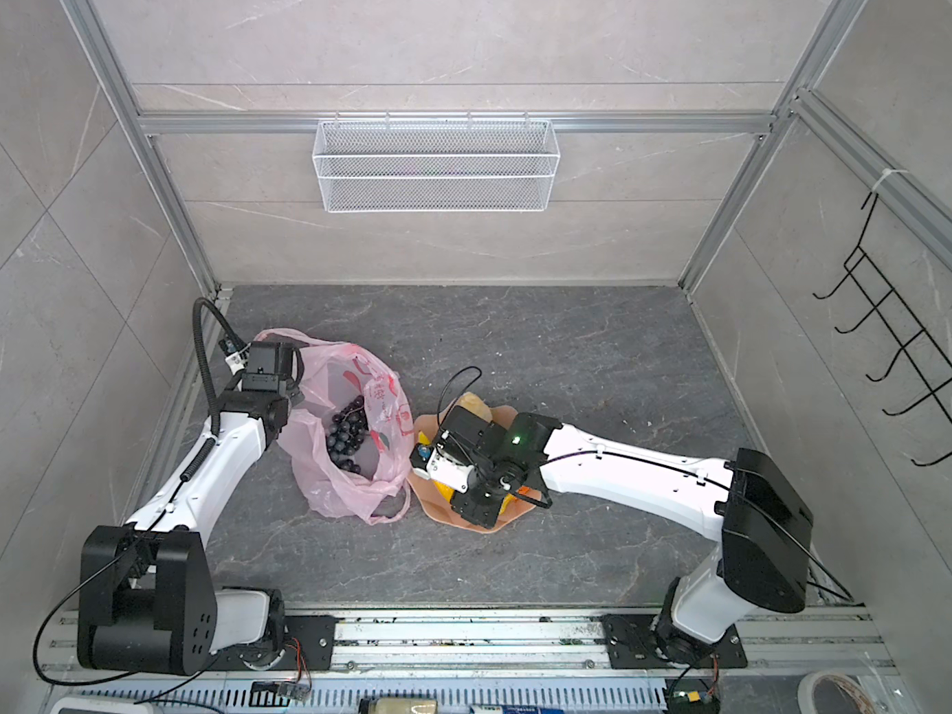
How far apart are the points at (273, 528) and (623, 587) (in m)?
0.59
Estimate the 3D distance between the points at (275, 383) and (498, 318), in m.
0.62
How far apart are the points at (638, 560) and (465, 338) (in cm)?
54.0
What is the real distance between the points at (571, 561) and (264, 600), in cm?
48.6
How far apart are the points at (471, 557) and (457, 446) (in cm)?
31.1
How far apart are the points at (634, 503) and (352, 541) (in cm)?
51.1
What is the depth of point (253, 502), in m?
0.90
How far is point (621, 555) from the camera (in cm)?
83.3
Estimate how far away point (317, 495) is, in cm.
83.8
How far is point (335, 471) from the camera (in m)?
0.79
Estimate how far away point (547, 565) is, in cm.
82.4
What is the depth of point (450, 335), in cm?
113.4
